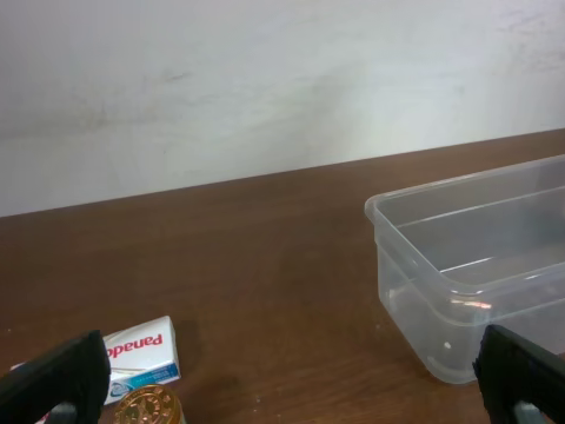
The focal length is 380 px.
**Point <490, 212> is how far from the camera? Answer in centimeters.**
That's 35 cm.

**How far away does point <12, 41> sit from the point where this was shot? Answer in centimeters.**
Depth: 50 cm.

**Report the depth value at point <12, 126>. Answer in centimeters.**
Roughly 54 cm from the viewpoint.

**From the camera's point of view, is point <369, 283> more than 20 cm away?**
Yes

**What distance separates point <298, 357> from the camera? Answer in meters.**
That's 0.31 m.

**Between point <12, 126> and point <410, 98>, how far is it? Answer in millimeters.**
It comes to 593 mm.

